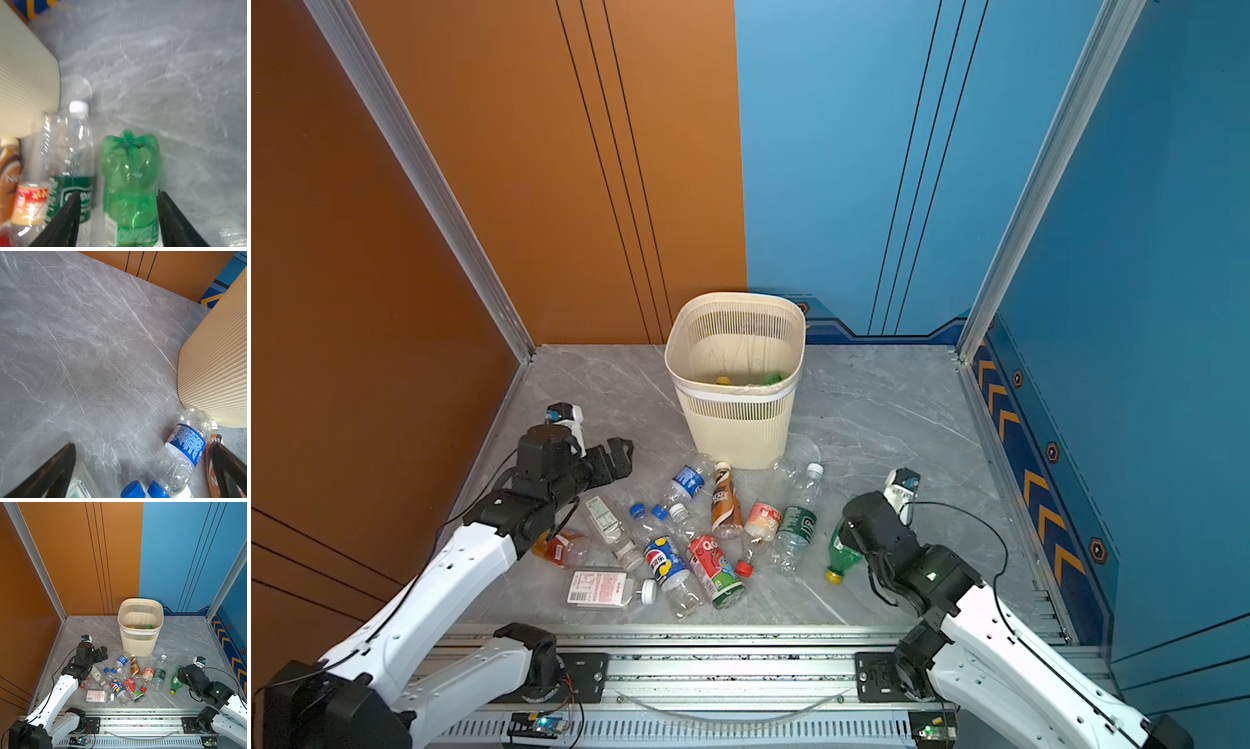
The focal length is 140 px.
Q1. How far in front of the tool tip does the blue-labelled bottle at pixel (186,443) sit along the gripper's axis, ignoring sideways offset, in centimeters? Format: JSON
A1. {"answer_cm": 9.2}

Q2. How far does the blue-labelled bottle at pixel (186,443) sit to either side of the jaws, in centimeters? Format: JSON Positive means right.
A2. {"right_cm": 7.2}

